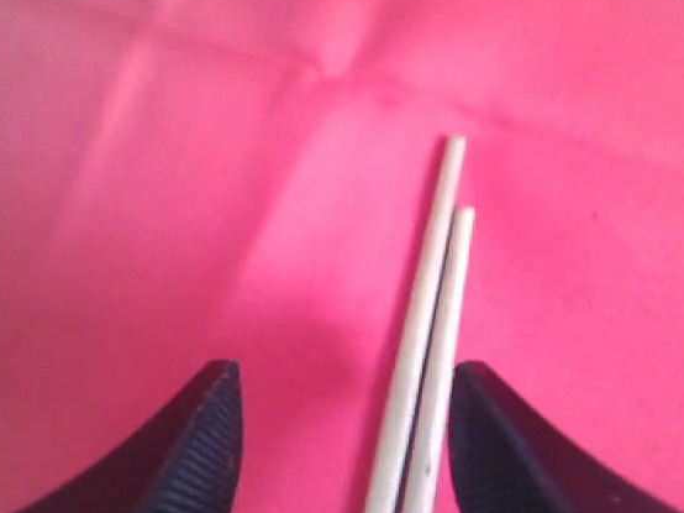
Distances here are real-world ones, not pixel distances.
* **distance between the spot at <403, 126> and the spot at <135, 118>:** 7.6 cm
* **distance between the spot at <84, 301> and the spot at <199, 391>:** 8.3 cm
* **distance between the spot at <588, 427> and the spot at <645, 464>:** 1.4 cm
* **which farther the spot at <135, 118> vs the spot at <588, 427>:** The spot at <135, 118>
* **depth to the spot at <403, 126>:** 16.1 cm
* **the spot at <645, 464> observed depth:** 14.0 cm
